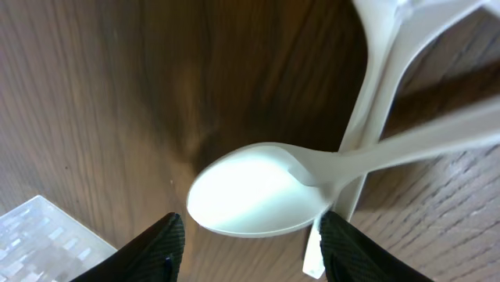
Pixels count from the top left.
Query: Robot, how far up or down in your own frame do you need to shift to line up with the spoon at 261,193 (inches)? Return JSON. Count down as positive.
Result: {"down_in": -0.6}
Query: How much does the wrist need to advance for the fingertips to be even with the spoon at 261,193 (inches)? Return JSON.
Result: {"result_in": 0.2}
